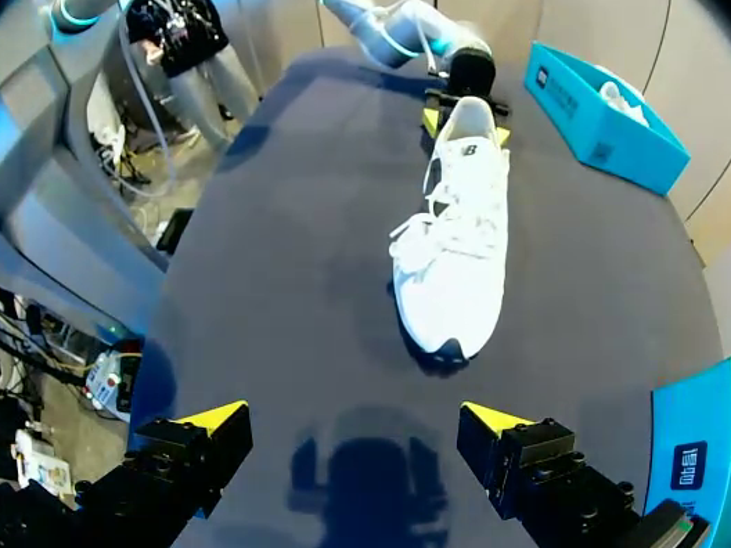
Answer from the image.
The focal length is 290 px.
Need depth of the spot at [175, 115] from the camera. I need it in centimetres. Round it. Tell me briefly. The spot at [175, 115] sits 178 centimetres from the camera.
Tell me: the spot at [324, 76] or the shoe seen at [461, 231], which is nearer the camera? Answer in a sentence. Between the spot at [324, 76] and the shoe seen at [461, 231], the lens is nearest to the shoe seen at [461, 231].
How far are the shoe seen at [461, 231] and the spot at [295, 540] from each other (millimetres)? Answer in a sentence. A straight line from the shoe seen at [461, 231] to the spot at [295, 540] would be 311 millimetres long.
